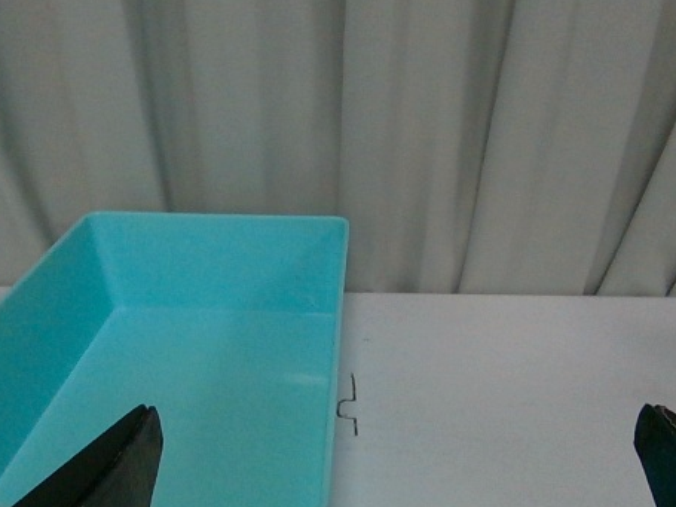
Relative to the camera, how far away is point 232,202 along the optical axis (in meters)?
0.56

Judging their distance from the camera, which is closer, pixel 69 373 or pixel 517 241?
pixel 69 373

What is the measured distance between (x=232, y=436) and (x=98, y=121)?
0.30 m

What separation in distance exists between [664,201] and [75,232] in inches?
21.14

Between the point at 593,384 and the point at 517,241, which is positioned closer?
the point at 593,384

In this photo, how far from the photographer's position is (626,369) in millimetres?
520

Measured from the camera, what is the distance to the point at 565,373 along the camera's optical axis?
51.3 cm

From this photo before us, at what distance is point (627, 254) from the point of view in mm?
594

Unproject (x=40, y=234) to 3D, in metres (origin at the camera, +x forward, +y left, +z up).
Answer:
(0.598, 0.300, 0.019)

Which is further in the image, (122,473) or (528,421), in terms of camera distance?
(528,421)

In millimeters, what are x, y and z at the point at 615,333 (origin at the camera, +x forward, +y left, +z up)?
(566, -267, -77)

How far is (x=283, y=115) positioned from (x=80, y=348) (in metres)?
0.27

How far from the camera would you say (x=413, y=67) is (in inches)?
19.60

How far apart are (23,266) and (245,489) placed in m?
0.38

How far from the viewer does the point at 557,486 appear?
0.40m

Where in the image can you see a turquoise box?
(226, 265)

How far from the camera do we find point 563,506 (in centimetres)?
38.9

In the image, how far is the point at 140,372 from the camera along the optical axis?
500mm
